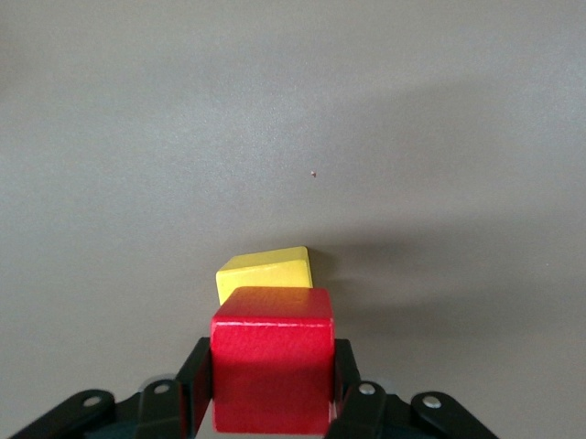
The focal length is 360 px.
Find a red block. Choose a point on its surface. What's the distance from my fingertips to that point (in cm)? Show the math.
Where the fingertips would meet: pixel (273, 357), depth ≈ 16.4 cm
Red block: pixel (272, 366), depth ≈ 14.3 cm
Forward = object depth − fingertip depth = 14.3 − 16.4 = -2.1 cm
Right of the fingertips ≈ 0.1 cm
Down from the fingertips ≈ -0.5 cm
Distance = √(forward² + right² + down²) = √((-2.1)² + 0.1² + (-0.5)²) = 2.2 cm
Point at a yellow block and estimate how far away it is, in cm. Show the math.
Pixel: (266, 272)
Edge pixels: (216, 282), (309, 264)
Span in pixels = √((309 − 216)² + (282 − 264)²) = 95 px
Physical span ≈ 5.1 cm
Depth = focal length × physical span ÷ span in pixels = 360 × 5.1 ÷ 95 = 19.3 cm
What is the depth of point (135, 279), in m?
0.23
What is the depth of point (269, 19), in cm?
21.1
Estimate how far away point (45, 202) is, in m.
0.23
